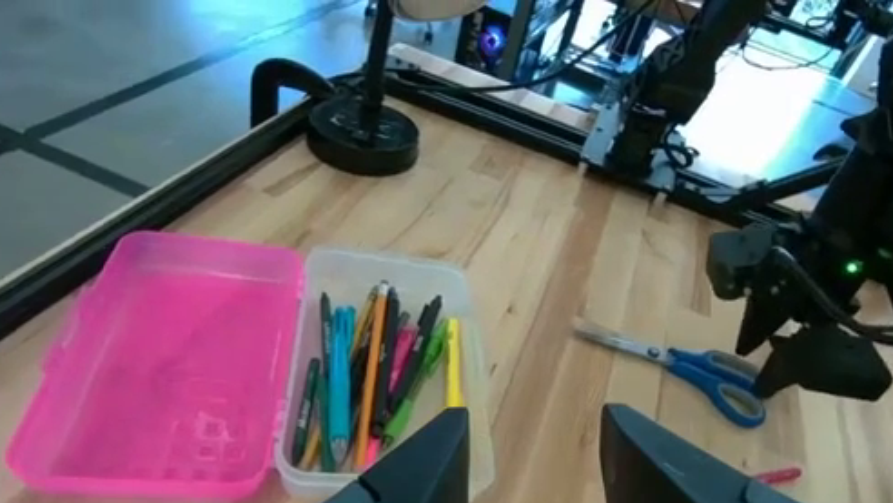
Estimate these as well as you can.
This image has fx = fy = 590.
The sideways direction that takes the gripper away from the yellow pencil seen at 454,369 is right.
With respect to the fingertips, the orange pencil seen at 382,291 shows up on the left side of the frame.
To avoid the black pen seen at 431,311, the gripper should sidestep right.
Along the image's vertical axis, the orange pencil seen at 382,291 is displaced from the yellow pencil seen at 454,369 in this direction: up.
